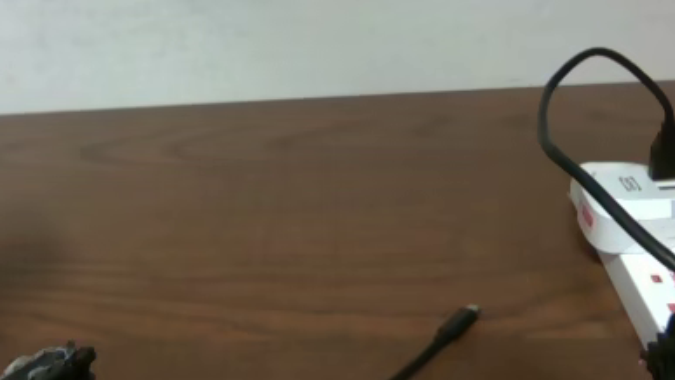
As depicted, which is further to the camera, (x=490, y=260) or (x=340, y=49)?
(x=340, y=49)

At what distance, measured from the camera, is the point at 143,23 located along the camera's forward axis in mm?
596

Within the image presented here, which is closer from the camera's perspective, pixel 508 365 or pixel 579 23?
pixel 508 365

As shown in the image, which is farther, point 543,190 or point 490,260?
point 543,190

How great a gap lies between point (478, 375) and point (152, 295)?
210mm

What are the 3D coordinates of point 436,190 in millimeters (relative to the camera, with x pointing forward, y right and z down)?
(439, 78, 1)

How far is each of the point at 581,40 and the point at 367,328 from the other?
0.40 metres

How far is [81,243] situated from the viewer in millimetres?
429

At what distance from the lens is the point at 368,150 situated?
50.4 centimetres

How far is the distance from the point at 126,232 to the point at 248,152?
0.14m

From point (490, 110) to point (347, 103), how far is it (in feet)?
0.48

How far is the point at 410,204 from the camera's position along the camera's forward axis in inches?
16.78

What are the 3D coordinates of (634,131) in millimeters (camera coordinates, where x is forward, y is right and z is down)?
(484, 260, -51)

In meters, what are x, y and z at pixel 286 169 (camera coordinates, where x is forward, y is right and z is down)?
(0.488, -0.043, -0.017)

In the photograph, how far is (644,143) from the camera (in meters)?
0.47

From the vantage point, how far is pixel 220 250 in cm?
40.4

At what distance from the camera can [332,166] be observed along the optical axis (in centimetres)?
48.7

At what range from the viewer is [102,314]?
36.0cm

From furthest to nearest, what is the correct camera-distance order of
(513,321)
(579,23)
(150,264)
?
(579,23) → (150,264) → (513,321)

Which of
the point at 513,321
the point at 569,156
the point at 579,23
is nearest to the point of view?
the point at 513,321

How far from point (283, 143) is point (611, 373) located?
34.0 centimetres

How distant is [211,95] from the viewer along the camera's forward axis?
2.076 ft
